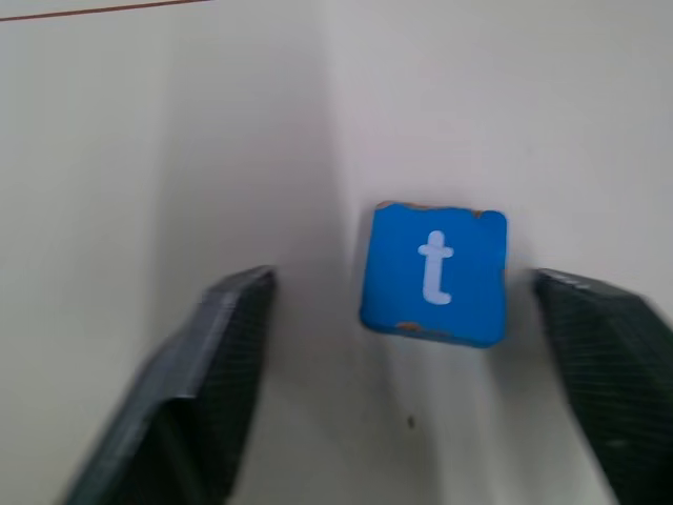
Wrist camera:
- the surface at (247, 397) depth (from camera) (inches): 3.0
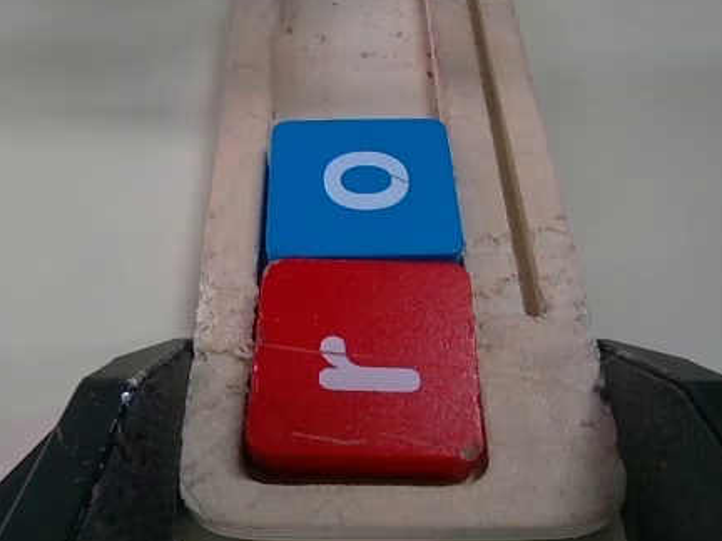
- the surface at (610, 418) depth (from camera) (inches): 3.7
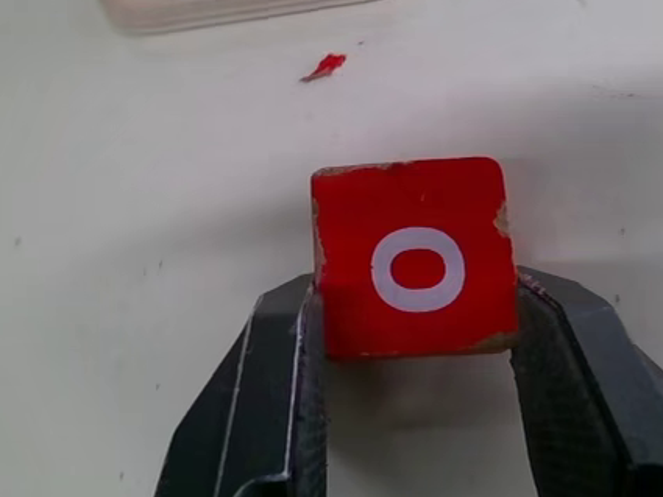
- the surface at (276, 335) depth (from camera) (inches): 3.0
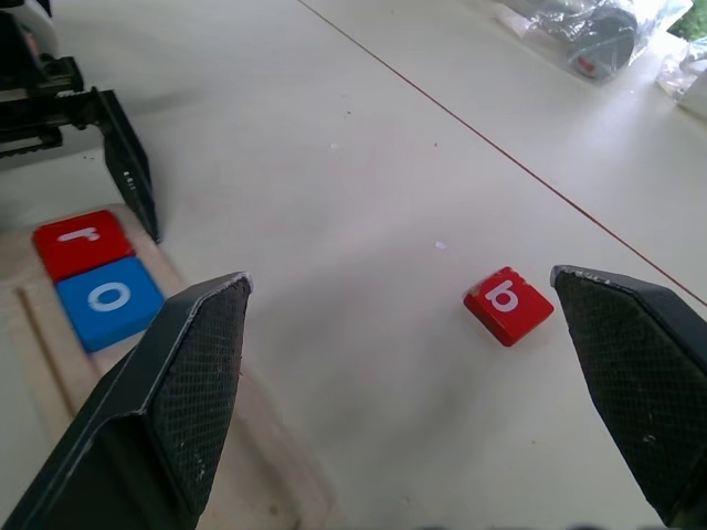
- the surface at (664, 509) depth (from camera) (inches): 2.6
